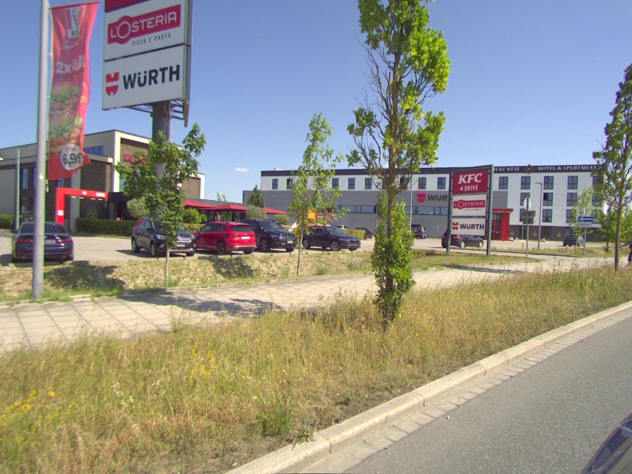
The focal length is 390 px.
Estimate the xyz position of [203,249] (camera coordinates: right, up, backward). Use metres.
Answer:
(-6.21, -0.69, -21.64)

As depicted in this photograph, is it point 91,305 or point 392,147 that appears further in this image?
point 91,305

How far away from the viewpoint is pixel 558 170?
253 feet

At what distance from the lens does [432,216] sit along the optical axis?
57302 mm

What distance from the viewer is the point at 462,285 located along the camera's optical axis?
891 cm

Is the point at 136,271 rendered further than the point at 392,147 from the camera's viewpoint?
Yes

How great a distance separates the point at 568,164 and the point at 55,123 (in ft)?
288

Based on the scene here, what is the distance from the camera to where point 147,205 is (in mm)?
11594

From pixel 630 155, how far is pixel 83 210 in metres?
38.9

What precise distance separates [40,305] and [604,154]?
1568cm

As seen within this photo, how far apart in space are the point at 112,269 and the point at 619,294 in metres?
15.2

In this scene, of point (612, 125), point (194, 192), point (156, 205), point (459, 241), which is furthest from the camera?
point (194, 192)

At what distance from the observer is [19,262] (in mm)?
13502

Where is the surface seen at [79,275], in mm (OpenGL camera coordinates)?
(-7912, -1248, -13110)

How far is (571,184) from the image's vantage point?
3004 inches

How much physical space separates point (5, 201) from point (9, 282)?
3880 centimetres

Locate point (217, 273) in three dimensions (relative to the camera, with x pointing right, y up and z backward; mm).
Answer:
(-4011, -1423, -16002)

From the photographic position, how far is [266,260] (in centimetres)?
1834

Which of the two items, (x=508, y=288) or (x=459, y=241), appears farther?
(x=459, y=241)

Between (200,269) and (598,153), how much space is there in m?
14.8

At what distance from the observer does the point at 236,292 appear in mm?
7860

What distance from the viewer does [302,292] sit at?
8.24 metres

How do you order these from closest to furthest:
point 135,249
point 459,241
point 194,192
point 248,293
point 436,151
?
point 436,151 < point 248,293 < point 135,249 < point 459,241 < point 194,192
